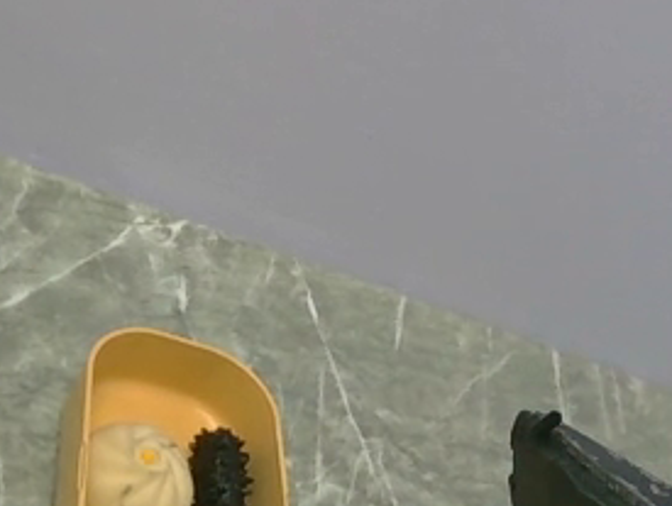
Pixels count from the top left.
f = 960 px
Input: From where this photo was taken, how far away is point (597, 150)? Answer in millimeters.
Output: 665
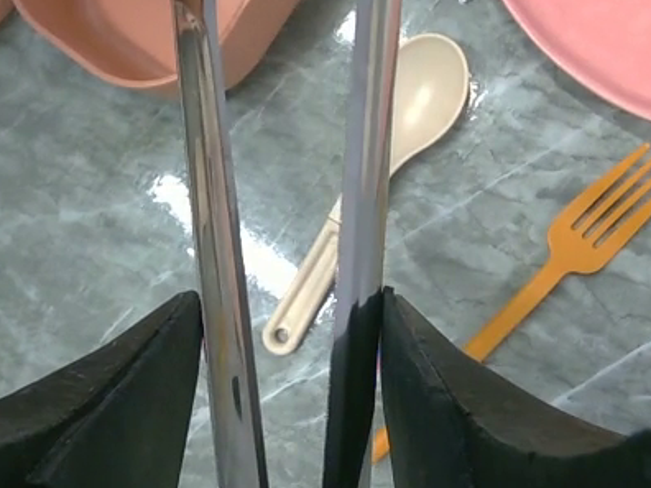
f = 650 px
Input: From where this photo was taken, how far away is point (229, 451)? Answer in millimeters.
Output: 143
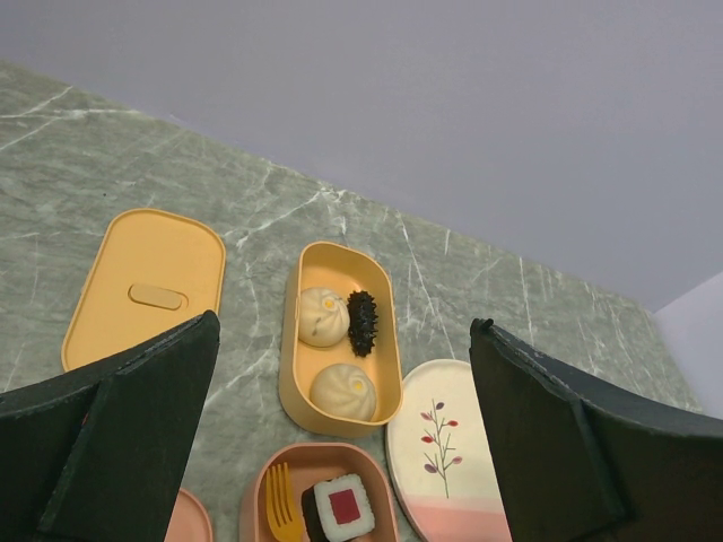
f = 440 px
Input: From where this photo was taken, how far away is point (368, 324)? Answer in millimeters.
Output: 440
